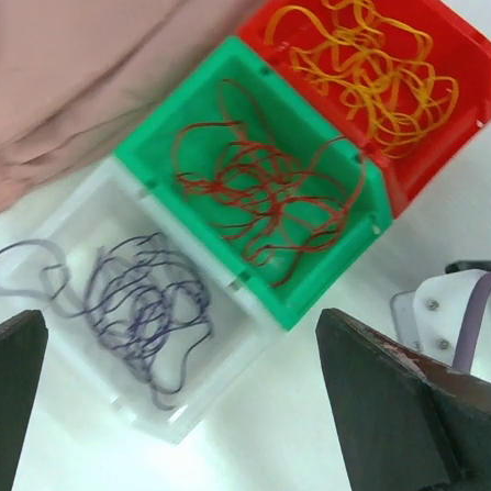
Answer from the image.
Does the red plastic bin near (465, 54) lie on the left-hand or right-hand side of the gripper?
Right

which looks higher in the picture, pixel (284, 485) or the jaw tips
The jaw tips

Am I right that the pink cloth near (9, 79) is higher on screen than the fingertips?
Yes

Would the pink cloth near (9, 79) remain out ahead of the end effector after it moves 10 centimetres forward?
Yes

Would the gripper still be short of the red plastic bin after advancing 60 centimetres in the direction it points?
No

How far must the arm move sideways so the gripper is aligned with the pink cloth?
13.3 centimetres left

